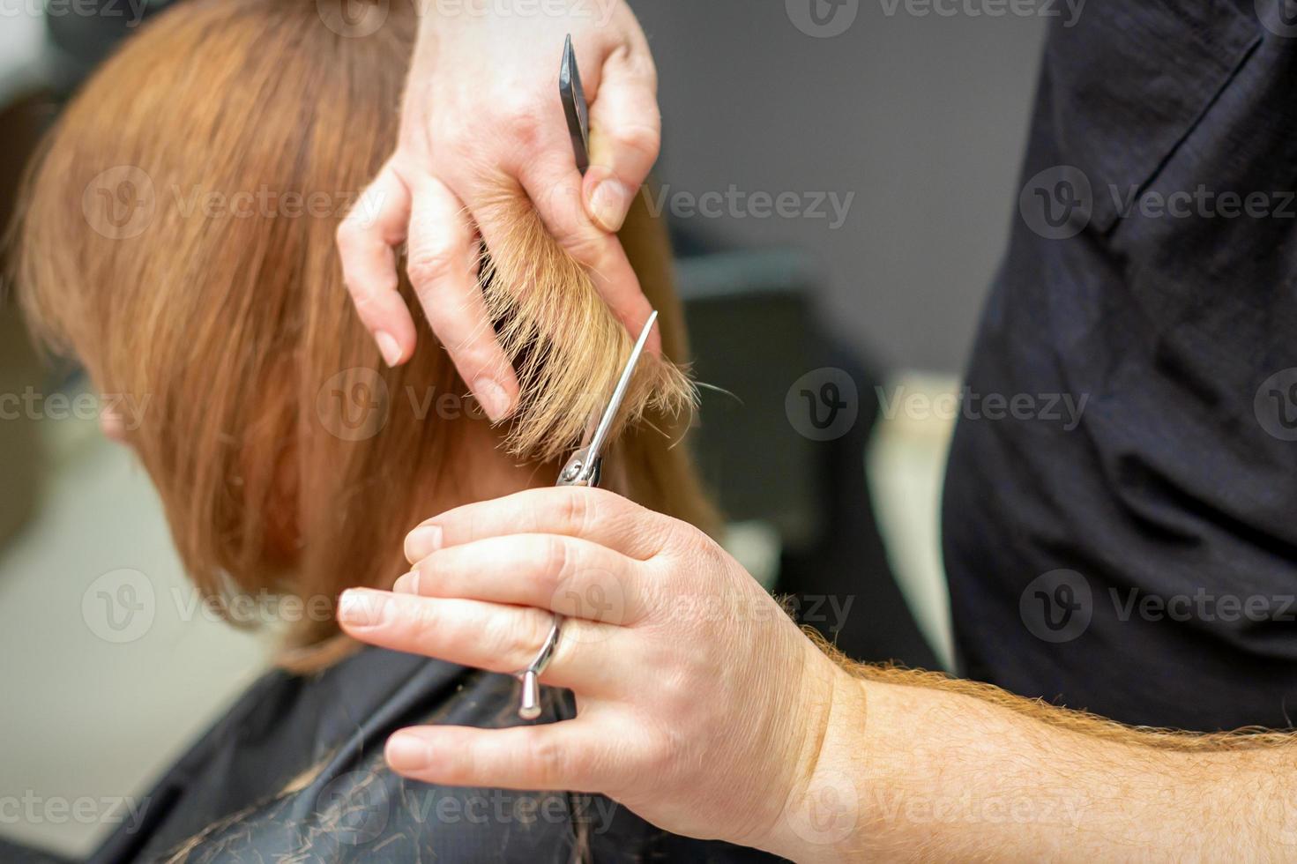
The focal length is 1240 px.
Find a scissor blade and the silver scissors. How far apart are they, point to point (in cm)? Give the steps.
Scissor blade: pixel (619, 392), depth ≈ 46.1 cm
Silver scissors: pixel (578, 476), depth ≈ 45.1 cm
Gap across the image ≈ 3.4 cm
Depth gap = 46.1 - 45.1 = 1.0 cm
Straight-line distance = √(gap across the image² + depth gap²) = √(3.4² + 1.0²) = 3.5 cm
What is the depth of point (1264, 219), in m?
0.523
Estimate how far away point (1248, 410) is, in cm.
53.0
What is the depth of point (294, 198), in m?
0.541
